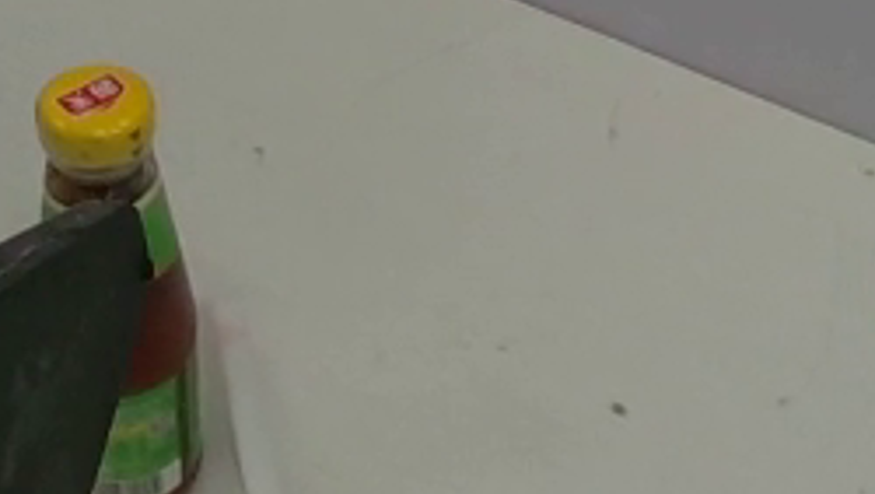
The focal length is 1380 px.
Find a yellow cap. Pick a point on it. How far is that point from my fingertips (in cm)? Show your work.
Where the fingertips would meet: at (509, 241), depth ≈ 14.9 cm
Yellow cap: at (96, 110), depth ≈ 38.8 cm
Ahead = object depth − fingertip depth = 38.8 − 14.9 = 23.9 cm
Right of the fingertips ≈ -12.7 cm
Down from the fingertips ≈ -1.0 cm
Distance = √(ahead² + right² + down²) = √(23.9² + (-12.7)² + (-1.0)²) = 27.1 cm
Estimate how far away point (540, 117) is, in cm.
69.2
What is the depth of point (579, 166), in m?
0.672
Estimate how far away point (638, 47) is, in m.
0.745
